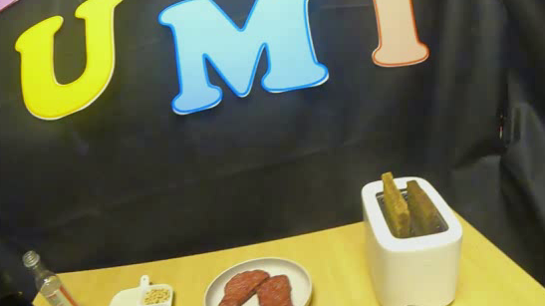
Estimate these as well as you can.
Along the camera's viewing axis, the point at (486, 209) is 756 millimetres out.
Measured in 3D, the distance from the point at (209, 59) to the point at (262, 214) is 428 millimetres.
Looking through the camera, the point at (310, 18) is about 684 millimetres away.
In the real scene, the point at (199, 50) and the point at (483, 12) are separated by 777 millimetres, point to point.
The point at (209, 59) is at a depth of 676 millimetres.
In the real scene, the point at (310, 18) and the point at (128, 218) are separated by 681 millimetres, point to point.
The z-distance from the camera to the point at (483, 12) is 697 millimetres.
In camera coordinates, the point at (128, 218) has a depth of 720 millimetres.
